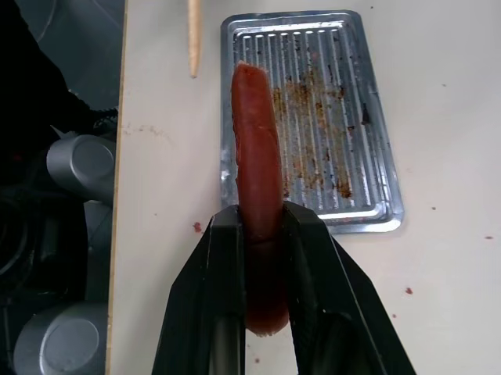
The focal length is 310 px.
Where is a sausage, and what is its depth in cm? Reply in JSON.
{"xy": [254, 128], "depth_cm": 9.3}
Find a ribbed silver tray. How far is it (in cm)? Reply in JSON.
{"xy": [338, 167], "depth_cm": 25.1}
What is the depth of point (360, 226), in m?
0.24
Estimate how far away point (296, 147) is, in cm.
26.2
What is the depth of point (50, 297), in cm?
36.4
